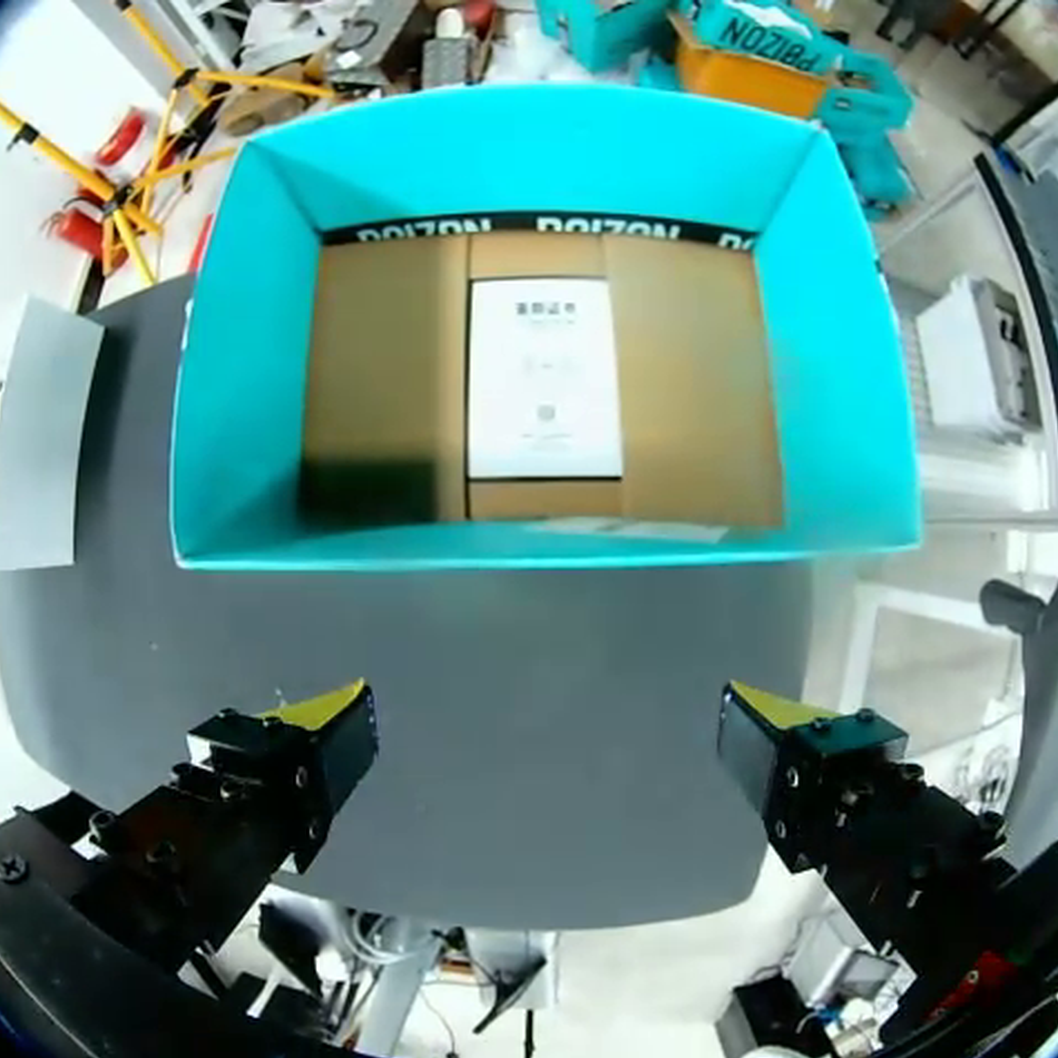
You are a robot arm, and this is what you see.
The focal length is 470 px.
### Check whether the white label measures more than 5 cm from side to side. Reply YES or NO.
YES.

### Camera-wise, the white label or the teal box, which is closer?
Looks like the teal box.

